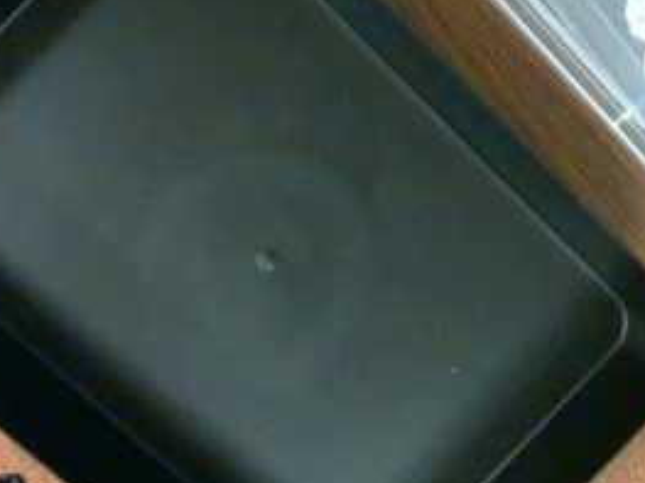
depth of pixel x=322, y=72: 29.7 centimetres
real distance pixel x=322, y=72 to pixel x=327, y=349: 10.5 centimetres
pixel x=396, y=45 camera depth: 28.9 centimetres
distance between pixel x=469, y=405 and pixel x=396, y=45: 14.2 centimetres
